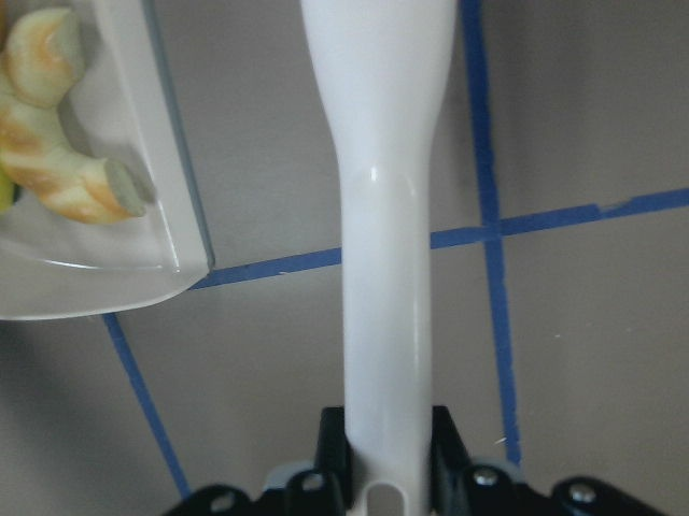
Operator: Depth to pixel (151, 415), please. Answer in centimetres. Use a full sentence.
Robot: The camera is separated from pixel (151, 415) by 35.0 centimetres.
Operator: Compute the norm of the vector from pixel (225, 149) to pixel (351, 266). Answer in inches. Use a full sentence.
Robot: The actual distance between pixel (225, 149) and pixel (351, 266) is close to 6.4 inches.
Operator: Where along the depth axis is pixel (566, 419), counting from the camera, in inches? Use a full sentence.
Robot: The camera sees pixel (566, 419) at a depth of 12.4 inches.
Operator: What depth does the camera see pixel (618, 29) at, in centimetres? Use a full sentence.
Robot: Looking through the camera, pixel (618, 29) is about 22.8 centimetres away.
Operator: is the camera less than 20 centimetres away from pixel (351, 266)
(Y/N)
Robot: Y
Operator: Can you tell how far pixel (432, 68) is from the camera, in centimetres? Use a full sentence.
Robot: Looking through the camera, pixel (432, 68) is about 12.5 centimetres away.
